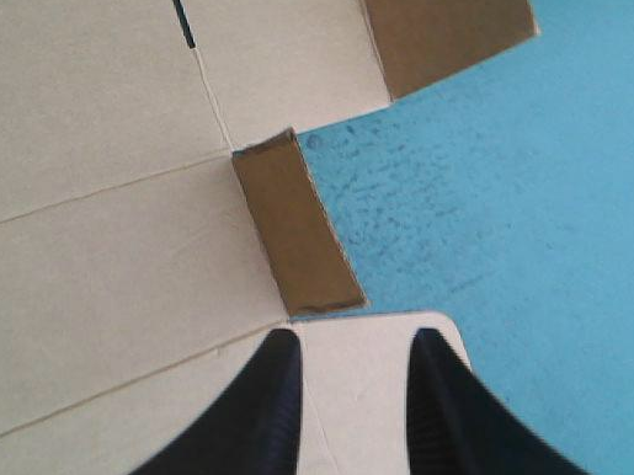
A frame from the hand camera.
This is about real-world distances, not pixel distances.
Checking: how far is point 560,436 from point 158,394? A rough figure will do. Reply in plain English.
approx 25cm
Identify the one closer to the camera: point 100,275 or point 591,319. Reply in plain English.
Point 100,275 is closest.
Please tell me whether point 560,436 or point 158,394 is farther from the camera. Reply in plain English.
The farther one is point 560,436.
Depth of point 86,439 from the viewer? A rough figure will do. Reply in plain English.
Depth: 31cm.
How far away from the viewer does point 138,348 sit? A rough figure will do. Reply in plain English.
That's 32cm.
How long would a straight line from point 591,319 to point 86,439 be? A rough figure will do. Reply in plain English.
approx 31cm
